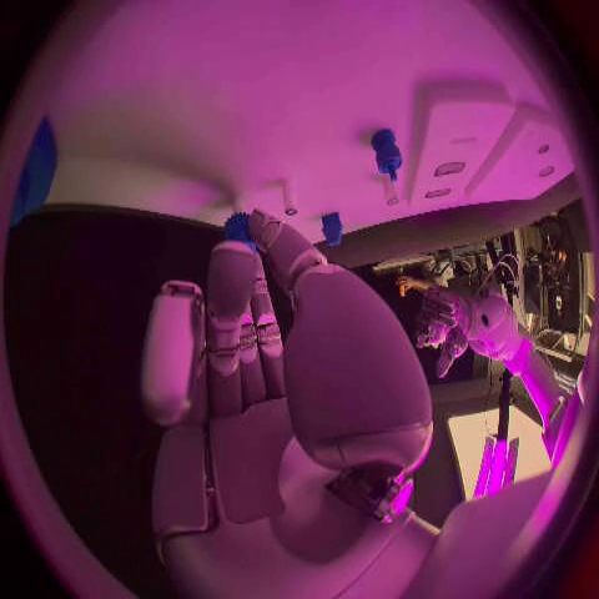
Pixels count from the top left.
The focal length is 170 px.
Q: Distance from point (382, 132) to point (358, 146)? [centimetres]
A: My estimate is 1.5 centimetres.
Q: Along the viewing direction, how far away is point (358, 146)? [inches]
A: That's 2.9 inches.
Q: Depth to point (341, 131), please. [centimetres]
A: The depth is 6.5 centimetres.
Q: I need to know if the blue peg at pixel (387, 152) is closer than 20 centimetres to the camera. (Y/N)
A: Y
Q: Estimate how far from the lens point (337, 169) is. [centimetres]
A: Close to 9.4 centimetres.
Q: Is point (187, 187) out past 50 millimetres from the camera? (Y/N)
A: Y
